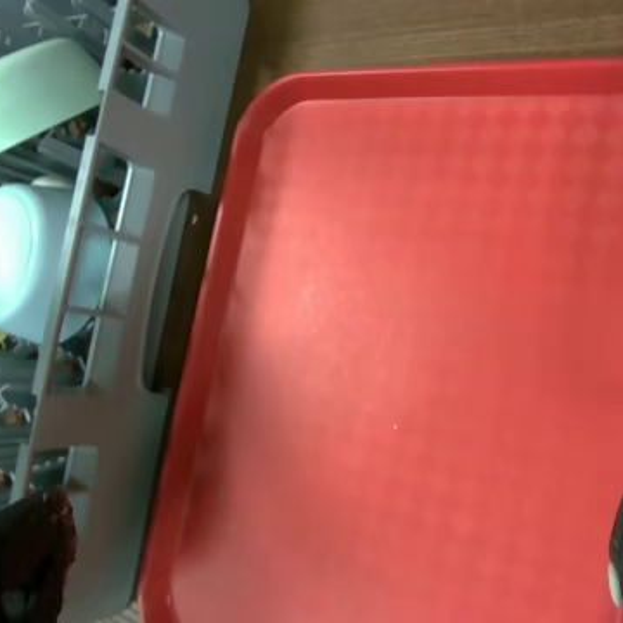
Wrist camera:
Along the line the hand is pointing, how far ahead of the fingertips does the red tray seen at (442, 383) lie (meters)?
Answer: 0.204 m
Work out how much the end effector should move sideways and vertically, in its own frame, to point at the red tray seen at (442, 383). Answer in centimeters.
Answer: right by 5.5 cm, down by 10.1 cm
